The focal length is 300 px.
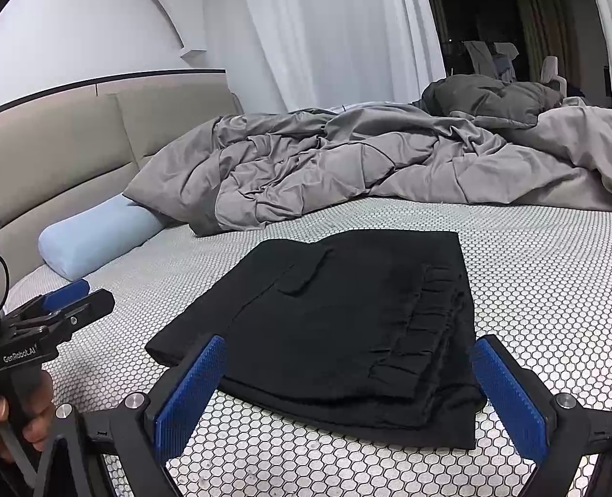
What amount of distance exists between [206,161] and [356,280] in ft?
2.697

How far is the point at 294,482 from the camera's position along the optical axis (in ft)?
0.563

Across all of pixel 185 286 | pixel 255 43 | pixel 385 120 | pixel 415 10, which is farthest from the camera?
pixel 255 43

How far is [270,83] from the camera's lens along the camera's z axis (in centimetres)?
208.7

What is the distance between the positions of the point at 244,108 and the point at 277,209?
74.28 inches

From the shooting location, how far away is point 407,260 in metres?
0.339

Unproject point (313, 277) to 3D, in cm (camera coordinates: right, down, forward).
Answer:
(0.9, 3.6, 36.2)

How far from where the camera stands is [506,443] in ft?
0.471

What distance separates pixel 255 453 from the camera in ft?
0.660

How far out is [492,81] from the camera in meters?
0.665

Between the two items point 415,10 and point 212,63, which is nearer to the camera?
point 415,10

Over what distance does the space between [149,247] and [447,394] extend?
2.854ft

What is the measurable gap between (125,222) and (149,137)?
92.0cm

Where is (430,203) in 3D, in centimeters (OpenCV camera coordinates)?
(28.0, -10.4, 63.1)

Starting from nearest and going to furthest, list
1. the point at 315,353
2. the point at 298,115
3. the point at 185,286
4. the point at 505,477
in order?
the point at 505,477
the point at 315,353
the point at 185,286
the point at 298,115

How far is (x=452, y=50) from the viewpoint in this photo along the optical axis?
298.6cm

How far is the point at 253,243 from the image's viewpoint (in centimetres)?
65.8

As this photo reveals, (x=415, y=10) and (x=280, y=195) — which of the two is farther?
(x=415, y=10)

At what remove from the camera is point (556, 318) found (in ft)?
0.739

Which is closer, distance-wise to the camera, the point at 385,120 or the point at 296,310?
the point at 296,310

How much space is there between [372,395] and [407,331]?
0.075 m

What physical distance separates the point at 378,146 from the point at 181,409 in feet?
2.516

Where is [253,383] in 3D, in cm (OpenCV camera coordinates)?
(-5.0, 11.9, 24.5)
